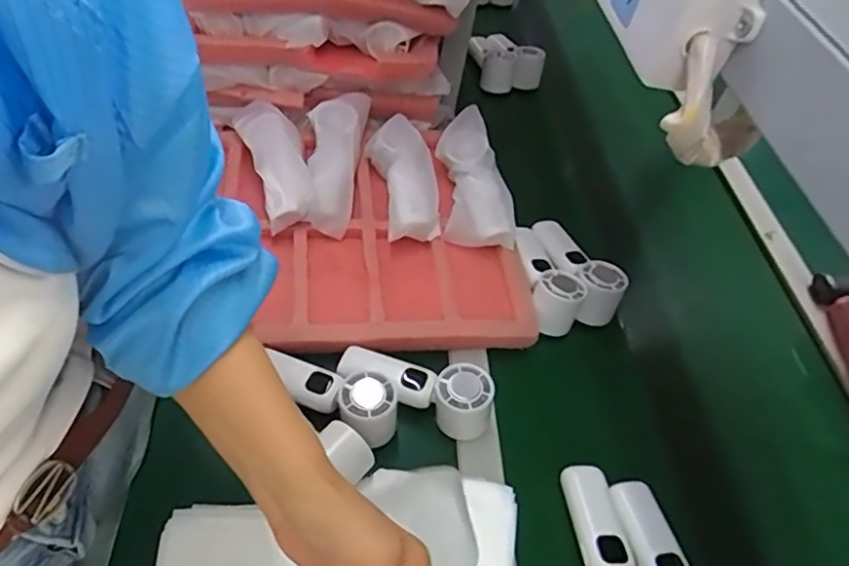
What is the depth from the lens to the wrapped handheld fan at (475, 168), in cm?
74.5
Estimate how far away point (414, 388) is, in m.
0.56
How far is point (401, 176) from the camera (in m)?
0.71
